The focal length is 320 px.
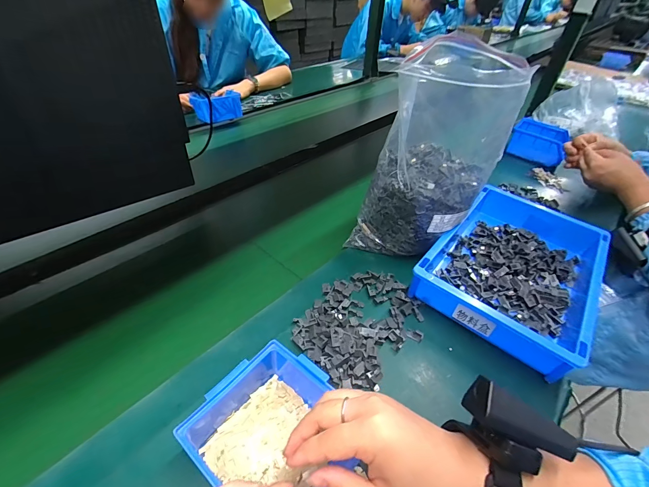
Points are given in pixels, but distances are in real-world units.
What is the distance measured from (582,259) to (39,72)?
0.86m

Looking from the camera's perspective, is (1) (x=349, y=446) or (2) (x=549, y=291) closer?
(1) (x=349, y=446)

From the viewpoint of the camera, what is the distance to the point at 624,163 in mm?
566

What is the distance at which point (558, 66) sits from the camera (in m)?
0.93

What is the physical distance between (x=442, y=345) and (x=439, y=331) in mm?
20

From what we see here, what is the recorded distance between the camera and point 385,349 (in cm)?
40.7

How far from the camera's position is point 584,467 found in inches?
9.56

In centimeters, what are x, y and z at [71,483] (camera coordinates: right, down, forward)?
(-22.9, 21.7, 28.6)

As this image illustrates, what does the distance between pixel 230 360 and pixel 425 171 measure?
380 mm

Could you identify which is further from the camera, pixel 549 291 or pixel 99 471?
pixel 549 291

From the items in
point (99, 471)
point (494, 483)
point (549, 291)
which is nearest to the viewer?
point (494, 483)

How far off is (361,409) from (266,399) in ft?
0.51

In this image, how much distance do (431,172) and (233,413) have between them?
412mm

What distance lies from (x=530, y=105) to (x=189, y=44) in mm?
1250

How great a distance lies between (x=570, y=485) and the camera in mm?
227

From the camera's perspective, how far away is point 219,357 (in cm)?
38.5

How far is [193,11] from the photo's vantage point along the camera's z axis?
1134 mm

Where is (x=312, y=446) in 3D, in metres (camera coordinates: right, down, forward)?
(-0.009, 0.144, 0.224)

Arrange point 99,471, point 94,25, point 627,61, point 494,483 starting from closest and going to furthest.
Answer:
point 494,483, point 99,471, point 94,25, point 627,61

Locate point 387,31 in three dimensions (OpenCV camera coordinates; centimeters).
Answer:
(40.5, -135.2, 202.0)

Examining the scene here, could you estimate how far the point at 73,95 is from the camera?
43.9 cm

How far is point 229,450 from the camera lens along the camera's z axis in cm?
30.6

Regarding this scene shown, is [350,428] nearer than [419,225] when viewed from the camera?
Yes
